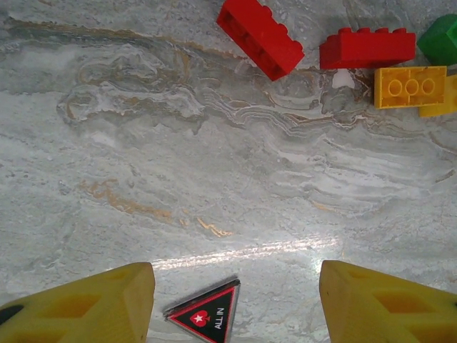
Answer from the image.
- Horizontally speaking, is the green lego at <437, 43> between the triangle token at <205, 316> and the left edge of the image?
- no
- Suppose the triangle token at <205, 316> is dragged straight away from the green lego at <437, 43>. Which way does it move in the camera's view, left or right?
- left
